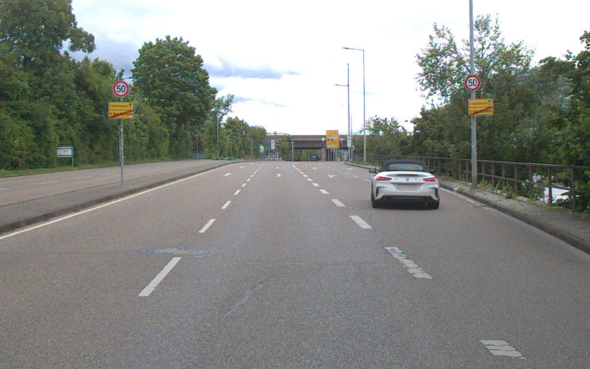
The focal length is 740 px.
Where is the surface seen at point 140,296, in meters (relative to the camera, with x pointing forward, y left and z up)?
(7.81, 1.59, -1.10)

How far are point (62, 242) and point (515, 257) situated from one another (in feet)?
23.5

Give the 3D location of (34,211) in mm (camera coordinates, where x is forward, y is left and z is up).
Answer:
(16752, 5766, -554)

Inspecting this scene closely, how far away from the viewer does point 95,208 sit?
19201mm

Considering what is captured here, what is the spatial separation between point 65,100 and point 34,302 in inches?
1903

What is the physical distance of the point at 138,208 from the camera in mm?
19541

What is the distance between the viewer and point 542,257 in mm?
10942

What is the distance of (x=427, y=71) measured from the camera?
3860cm

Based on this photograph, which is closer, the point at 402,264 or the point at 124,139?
the point at 402,264

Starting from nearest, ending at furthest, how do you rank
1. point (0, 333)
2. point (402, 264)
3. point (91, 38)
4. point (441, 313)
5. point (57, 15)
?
1. point (0, 333)
2. point (441, 313)
3. point (402, 264)
4. point (57, 15)
5. point (91, 38)

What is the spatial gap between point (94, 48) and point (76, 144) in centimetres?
767

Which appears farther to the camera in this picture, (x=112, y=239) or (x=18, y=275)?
(x=112, y=239)

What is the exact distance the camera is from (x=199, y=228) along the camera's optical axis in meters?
14.6

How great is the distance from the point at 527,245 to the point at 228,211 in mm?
8655

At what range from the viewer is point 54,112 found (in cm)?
5135

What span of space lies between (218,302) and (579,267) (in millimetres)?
5277

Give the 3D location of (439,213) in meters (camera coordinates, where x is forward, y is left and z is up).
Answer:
(18.66, -3.67, -0.71)

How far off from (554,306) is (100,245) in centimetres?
733

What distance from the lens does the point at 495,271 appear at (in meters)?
9.65

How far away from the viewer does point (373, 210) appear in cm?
1943

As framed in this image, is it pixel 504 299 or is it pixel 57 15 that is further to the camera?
pixel 57 15

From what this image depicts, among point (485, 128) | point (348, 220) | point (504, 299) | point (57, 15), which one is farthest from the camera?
point (57, 15)

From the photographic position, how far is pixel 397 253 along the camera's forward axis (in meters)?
11.3
